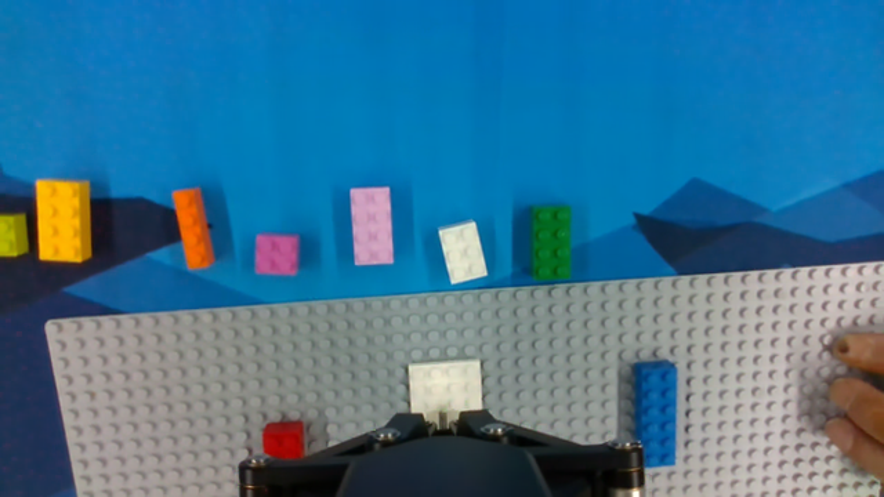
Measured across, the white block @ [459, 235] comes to 1.5 centimeters.
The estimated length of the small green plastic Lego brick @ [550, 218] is 3.1 centimeters.
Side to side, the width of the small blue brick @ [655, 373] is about 1.8 centimeters.
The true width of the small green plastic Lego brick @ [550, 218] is 1.6 centimeters.
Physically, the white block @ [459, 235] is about 2.5 centimeters in length.
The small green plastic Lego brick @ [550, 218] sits 26.5 centimeters from the camera.
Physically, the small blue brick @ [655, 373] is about 5.0 centimeters in length.
